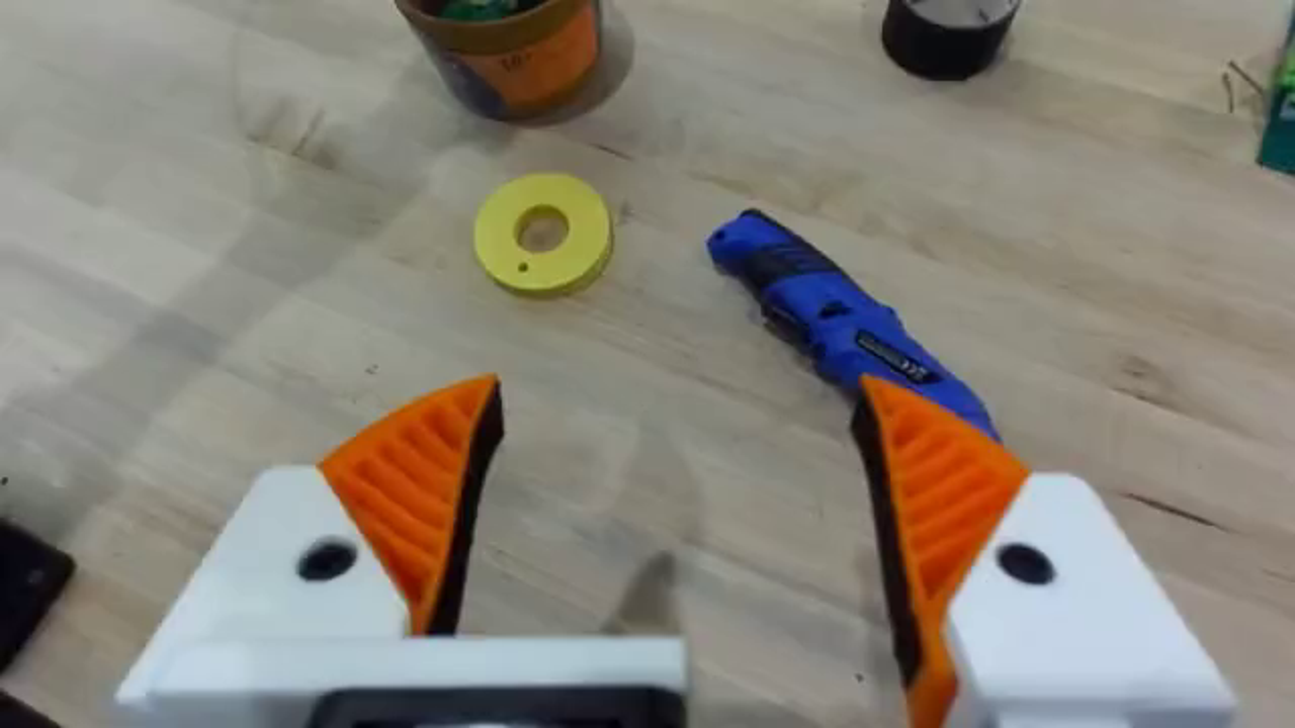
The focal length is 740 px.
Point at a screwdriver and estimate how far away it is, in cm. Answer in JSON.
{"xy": [840, 326], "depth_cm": 41.9}
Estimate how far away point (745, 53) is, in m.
0.55
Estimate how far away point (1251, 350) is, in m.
0.44
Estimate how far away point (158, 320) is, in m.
0.49
